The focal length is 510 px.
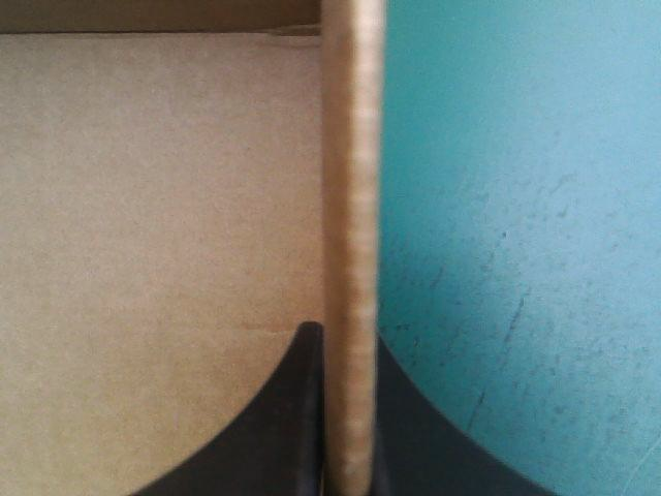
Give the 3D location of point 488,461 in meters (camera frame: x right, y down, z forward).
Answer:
(0.021, 0.031, 0.068)

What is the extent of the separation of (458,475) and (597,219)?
0.262 metres

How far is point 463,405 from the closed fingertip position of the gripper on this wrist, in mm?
189

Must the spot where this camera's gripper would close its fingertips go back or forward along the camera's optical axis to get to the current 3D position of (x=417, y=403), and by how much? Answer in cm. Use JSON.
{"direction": "back", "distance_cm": 3.8}

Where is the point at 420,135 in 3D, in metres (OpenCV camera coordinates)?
(0.060, -0.058, 0.336)

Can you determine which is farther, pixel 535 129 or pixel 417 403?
pixel 535 129

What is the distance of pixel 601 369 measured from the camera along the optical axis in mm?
266

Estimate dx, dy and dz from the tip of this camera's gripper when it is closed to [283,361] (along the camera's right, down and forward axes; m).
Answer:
(-0.010, -0.006, -0.024)

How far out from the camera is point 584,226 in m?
0.288

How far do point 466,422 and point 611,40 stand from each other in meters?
0.240

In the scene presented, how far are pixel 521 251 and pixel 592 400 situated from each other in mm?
84

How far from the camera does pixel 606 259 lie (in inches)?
10.99

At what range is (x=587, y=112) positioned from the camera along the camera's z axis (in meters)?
0.304

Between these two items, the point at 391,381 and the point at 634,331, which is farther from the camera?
the point at 634,331

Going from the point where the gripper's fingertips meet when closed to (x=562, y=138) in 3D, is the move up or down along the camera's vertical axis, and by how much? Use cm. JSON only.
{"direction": "up", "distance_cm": 8.3}

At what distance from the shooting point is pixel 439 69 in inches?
13.56

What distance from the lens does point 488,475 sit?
0.063 m

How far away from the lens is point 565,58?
317 mm

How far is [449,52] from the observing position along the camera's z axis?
345 millimetres

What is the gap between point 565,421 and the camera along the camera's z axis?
265mm

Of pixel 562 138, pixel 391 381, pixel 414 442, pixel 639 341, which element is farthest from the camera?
pixel 562 138

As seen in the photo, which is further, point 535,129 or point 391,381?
point 535,129

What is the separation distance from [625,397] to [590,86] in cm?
17.6

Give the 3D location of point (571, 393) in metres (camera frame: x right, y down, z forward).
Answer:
(0.126, 0.088, 0.268)

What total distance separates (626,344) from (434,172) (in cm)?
14.2

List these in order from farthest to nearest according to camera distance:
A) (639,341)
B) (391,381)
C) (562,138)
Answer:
(562,138)
(639,341)
(391,381)

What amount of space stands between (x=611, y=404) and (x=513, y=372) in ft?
0.157
